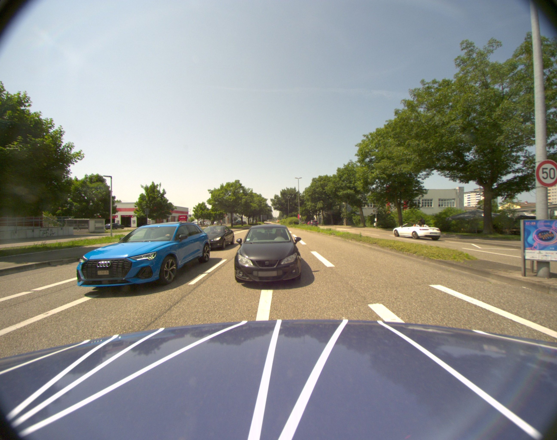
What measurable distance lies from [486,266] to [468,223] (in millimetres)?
23730

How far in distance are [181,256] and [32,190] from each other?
10326 mm

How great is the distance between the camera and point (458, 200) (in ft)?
229

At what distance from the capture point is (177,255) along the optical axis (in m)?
5.49

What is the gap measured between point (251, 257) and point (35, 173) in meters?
12.9

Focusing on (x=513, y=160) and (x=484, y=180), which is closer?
(x=513, y=160)

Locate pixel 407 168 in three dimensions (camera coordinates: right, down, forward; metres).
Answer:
(12.05, -5.03, 18.49)

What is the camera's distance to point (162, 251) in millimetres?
5011

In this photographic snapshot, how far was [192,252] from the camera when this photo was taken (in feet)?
21.3

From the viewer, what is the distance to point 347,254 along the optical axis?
9.09 meters

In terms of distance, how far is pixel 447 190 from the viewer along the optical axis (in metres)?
69.8

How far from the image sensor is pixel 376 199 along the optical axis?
106 ft

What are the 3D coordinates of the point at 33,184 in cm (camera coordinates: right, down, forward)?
(-1230, -188, 979)

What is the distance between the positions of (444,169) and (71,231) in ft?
126

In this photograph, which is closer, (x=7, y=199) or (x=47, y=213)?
(x=7, y=199)

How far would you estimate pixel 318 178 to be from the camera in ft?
209

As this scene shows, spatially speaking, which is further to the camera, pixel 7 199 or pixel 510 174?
pixel 510 174

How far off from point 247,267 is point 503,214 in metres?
26.6

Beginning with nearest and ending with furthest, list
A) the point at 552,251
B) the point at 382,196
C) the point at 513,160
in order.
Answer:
the point at 552,251, the point at 513,160, the point at 382,196

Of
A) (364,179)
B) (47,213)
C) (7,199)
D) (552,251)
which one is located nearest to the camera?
(7,199)

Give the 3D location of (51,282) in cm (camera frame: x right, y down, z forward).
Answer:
(-714, 189, 612)

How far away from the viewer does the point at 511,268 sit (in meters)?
6.27

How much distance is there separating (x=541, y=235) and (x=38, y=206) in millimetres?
35954
